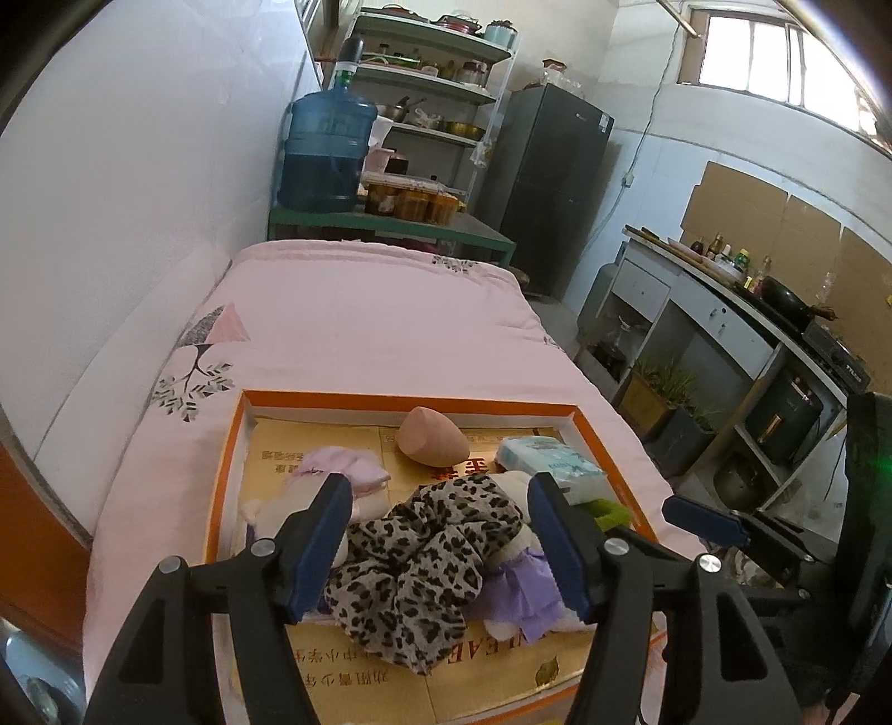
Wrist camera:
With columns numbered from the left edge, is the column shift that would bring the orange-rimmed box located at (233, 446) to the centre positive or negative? positive
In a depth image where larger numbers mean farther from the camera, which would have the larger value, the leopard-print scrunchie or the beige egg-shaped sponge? the beige egg-shaped sponge
